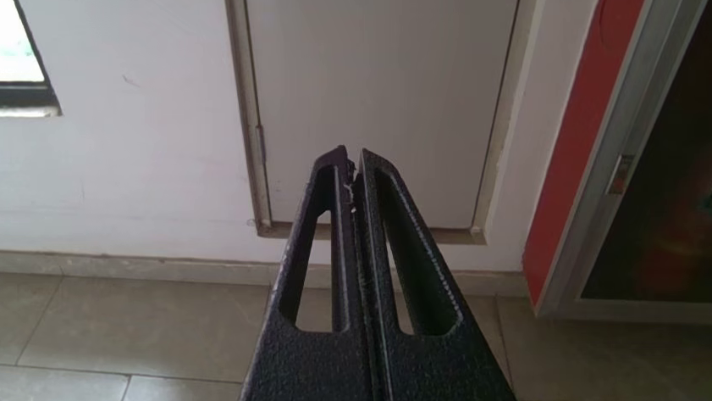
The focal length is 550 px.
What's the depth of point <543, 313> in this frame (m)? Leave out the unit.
1.25
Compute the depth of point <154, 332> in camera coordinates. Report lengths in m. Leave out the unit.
1.37
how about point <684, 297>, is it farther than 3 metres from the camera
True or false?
false
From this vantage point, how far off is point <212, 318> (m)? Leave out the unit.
1.41
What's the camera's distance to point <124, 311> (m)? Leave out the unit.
1.41
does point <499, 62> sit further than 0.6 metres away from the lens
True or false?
true
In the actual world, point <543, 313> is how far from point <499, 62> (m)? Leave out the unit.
0.55
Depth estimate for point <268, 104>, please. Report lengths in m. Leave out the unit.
1.17
